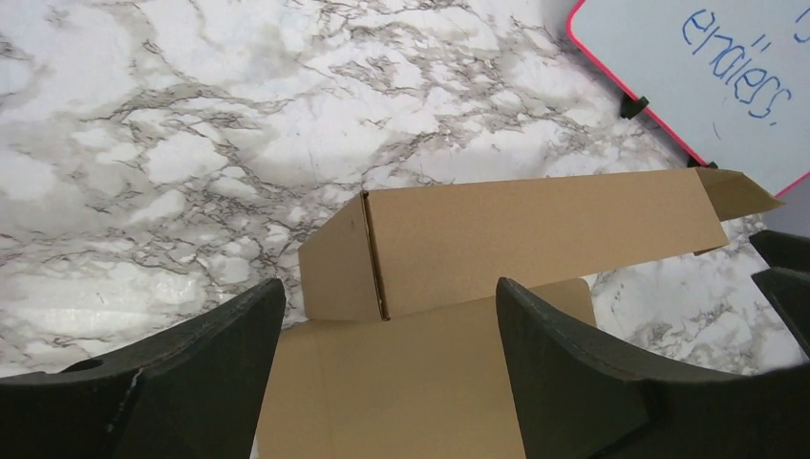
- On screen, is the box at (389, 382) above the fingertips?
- no
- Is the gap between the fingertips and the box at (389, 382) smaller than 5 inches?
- no
